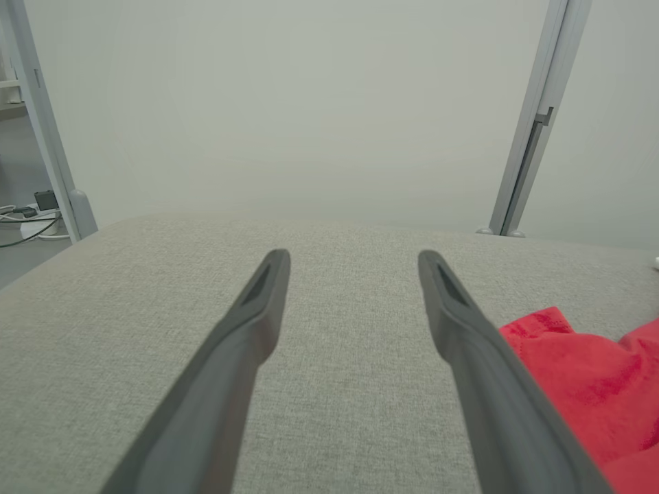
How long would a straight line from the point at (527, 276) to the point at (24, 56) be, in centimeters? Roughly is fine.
~102 centimeters
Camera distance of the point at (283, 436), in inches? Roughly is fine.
~8 inches
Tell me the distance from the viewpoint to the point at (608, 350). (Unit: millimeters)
~206 millimeters
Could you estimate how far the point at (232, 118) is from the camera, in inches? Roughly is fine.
~27 inches
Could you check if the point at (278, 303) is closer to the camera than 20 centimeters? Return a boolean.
true
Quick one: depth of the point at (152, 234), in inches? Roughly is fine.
~17 inches
